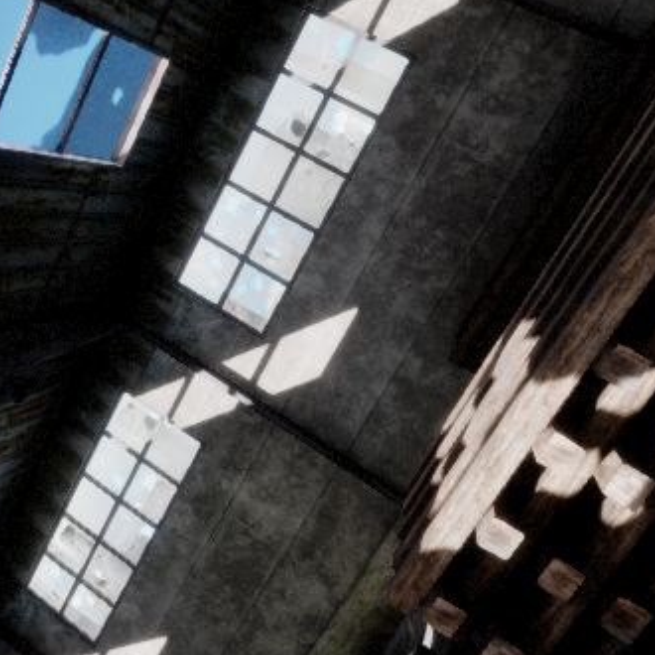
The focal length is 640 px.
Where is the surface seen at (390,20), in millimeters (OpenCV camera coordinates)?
(998, -5080, 10216)

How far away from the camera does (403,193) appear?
35.3 feet

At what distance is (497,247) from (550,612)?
6.54 meters

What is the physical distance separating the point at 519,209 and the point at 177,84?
5.93 metres

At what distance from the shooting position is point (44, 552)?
13803 mm

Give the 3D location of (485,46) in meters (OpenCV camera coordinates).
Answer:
(2.44, -4.48, 10.07)

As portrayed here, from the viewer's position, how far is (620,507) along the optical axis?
4959 millimetres

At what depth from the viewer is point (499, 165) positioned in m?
10.4

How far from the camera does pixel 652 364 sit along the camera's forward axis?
4758mm

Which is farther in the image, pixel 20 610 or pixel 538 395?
pixel 20 610

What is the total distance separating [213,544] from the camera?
12.8 metres

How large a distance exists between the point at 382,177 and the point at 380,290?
6.35ft

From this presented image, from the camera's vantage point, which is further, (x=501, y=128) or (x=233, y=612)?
(x=233, y=612)

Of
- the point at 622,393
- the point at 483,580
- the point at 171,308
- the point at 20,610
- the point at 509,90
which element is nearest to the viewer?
the point at 622,393

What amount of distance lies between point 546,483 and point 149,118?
26.4 ft

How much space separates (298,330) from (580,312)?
7223mm

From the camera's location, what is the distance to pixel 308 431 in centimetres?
1196

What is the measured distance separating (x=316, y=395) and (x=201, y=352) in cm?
233

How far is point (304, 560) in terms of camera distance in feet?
41.0

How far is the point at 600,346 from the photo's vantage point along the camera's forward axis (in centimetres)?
471

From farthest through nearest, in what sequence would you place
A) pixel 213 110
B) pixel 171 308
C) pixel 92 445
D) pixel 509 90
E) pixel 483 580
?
pixel 92 445 → pixel 171 308 → pixel 213 110 → pixel 509 90 → pixel 483 580

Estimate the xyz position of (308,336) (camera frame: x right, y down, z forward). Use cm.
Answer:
(-40, 10, 1159)

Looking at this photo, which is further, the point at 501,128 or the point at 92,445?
the point at 92,445
